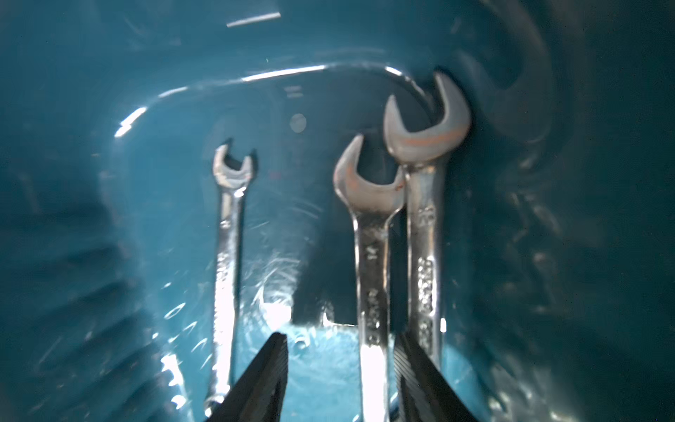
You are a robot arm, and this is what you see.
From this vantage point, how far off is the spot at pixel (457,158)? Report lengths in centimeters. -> 8.8 centimeters
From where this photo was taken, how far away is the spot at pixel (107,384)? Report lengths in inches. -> 3.6 inches
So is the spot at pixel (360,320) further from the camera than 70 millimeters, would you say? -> Yep
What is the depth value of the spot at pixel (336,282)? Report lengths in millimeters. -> 100 millimeters
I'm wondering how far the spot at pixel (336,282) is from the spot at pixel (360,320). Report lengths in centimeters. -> 1.7 centimeters
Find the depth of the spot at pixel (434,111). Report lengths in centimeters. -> 8.4 centimeters
